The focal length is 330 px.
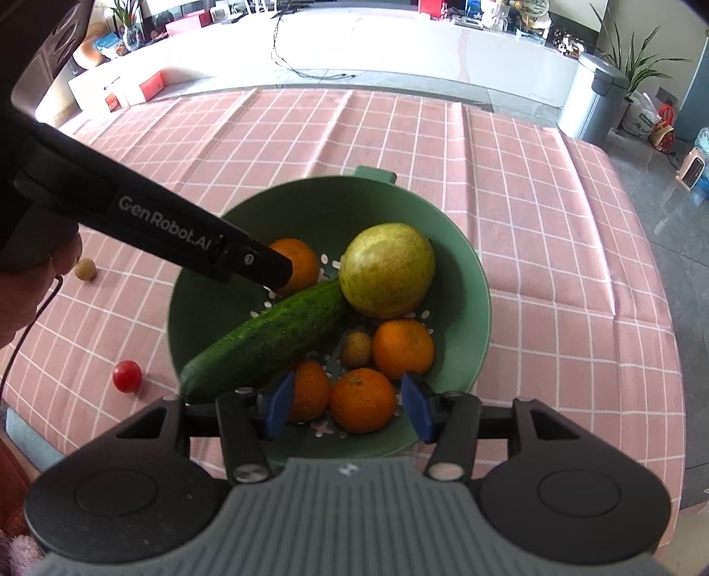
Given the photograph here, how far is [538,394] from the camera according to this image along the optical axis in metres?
0.23

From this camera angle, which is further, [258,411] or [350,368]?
[350,368]

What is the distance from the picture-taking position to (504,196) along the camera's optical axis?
1.097 ft

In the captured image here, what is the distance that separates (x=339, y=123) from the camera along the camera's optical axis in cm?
40.9

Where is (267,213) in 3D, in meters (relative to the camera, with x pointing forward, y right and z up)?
(0.239, -0.062, 0.064)

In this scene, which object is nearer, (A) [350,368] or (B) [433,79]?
(A) [350,368]

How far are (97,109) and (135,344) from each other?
2.24 meters

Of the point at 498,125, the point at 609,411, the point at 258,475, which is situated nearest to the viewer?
the point at 258,475

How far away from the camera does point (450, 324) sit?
0.725ft

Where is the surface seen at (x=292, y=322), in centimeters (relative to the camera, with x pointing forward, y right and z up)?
(19.2, -3.4, -1.4)

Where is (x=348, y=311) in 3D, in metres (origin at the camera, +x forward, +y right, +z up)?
(0.240, -0.002, -0.009)

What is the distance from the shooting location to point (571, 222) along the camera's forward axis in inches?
12.46

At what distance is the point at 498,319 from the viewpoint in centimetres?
26.1

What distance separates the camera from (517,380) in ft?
0.77

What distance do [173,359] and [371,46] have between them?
5.335ft

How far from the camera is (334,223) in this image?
261mm

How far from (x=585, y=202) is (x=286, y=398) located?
418 mm

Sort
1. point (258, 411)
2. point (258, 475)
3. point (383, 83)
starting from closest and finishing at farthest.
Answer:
point (258, 475), point (258, 411), point (383, 83)

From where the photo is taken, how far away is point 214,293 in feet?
0.74

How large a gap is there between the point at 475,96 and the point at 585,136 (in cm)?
52.9

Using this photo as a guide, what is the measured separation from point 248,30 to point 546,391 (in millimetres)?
1827

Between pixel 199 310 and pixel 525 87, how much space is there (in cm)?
172.9

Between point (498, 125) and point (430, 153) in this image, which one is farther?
point (498, 125)
